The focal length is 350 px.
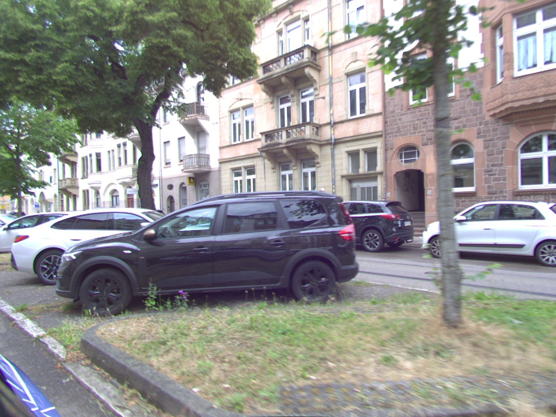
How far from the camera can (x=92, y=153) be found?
3757 centimetres

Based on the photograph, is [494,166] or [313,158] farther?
[313,158]

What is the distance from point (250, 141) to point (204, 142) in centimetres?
495

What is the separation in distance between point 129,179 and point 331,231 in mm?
30388

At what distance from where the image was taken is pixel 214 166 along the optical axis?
935 inches

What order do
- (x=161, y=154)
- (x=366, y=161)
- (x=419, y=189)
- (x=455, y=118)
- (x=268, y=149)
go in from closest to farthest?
1. (x=455, y=118)
2. (x=366, y=161)
3. (x=419, y=189)
4. (x=268, y=149)
5. (x=161, y=154)

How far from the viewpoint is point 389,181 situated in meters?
15.2

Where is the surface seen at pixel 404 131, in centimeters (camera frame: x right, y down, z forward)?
(542, -321, 1461)

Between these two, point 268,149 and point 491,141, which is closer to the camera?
point 491,141

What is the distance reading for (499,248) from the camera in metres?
8.42

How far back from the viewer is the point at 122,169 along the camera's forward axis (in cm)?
3251

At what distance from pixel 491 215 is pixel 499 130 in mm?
5270

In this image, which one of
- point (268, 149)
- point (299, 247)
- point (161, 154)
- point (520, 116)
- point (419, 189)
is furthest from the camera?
point (161, 154)

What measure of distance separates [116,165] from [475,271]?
33045 mm

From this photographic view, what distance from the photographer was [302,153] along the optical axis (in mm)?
18418

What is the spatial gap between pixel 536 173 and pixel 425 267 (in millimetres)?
9975

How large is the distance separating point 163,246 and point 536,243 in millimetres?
8233

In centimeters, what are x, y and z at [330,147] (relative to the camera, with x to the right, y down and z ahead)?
(263, -293, 1715)

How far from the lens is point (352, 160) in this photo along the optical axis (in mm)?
17067

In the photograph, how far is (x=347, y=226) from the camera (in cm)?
503

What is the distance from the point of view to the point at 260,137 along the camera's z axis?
20894mm

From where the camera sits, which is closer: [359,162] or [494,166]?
[494,166]

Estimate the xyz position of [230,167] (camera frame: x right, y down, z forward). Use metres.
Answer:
(-3.07, -2.61, 22.82)
